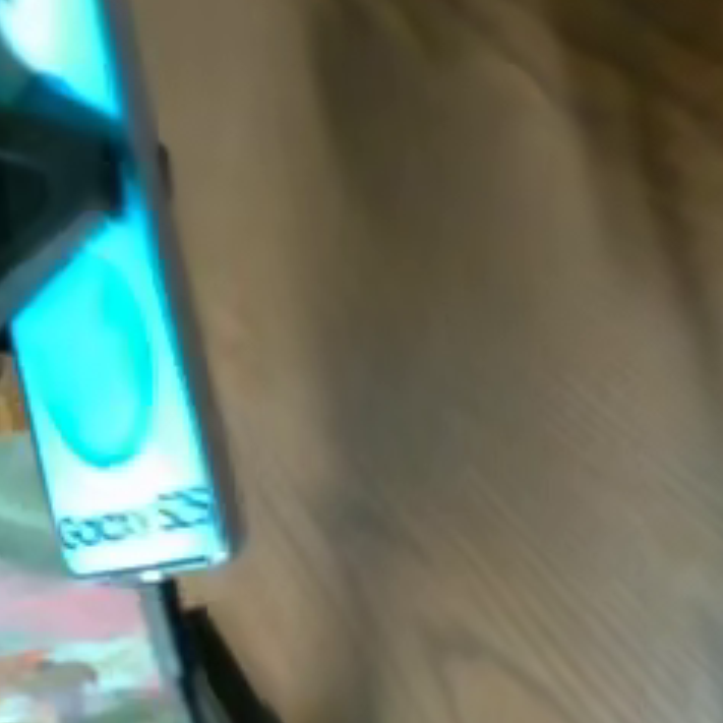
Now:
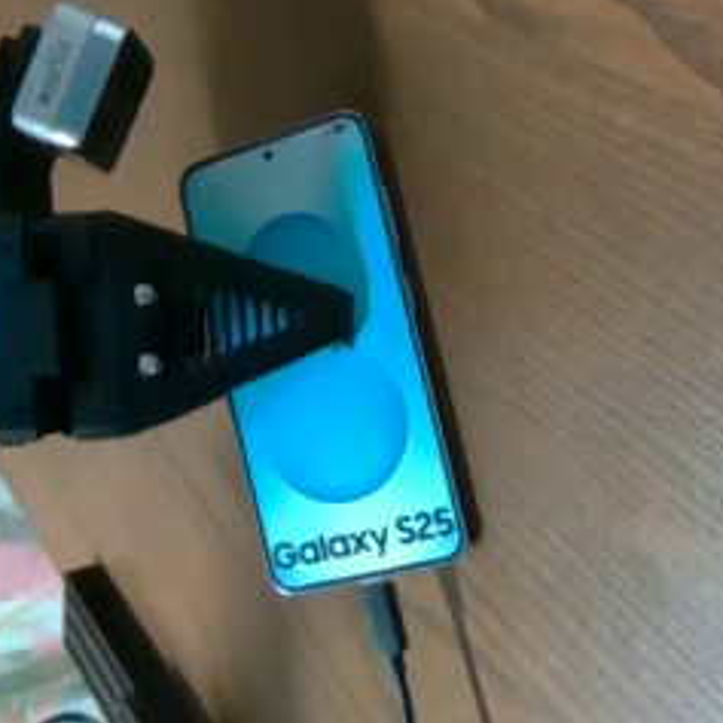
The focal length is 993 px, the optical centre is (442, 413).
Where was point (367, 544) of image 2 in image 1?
moved
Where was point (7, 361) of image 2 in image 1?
moved
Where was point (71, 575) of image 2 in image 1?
[176, 617]
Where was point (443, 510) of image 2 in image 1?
moved
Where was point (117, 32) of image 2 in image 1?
moved
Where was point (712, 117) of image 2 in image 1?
out of view
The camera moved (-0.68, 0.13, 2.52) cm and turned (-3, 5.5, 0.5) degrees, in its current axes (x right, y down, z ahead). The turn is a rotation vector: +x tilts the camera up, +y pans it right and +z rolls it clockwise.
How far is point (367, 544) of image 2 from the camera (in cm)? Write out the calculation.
In image 1: it moved, so can't triangulate
Estimated depth ≈ 32.1 cm
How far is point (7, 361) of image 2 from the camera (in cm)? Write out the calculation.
In image 1: it moved, so can't triangulate
Estimated depth ≈ 27.2 cm
